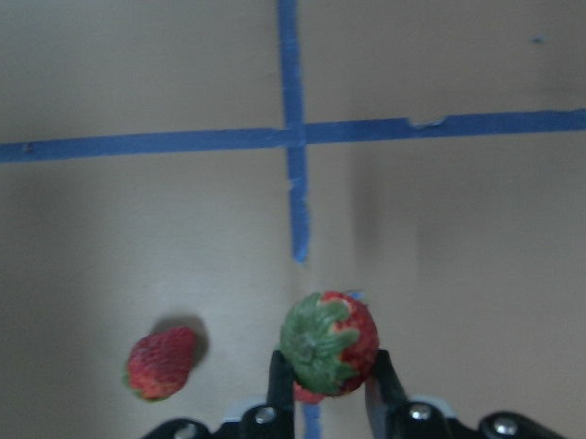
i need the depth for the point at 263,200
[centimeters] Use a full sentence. The point at 263,200 sits 21.3 cm from the camera.
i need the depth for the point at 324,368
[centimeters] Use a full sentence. The point at 324,368 sits 13.4 cm from the camera.
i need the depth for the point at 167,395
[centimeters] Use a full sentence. The point at 167,395 sits 21.4 cm from the camera.
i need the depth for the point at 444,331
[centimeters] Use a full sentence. The point at 444,331 sits 20.9 cm from the camera.
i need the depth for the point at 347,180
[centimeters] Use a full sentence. The point at 347,180 sits 20.6 cm from the camera.
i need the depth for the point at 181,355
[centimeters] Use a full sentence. The point at 181,355 sits 22.0 cm from the camera.
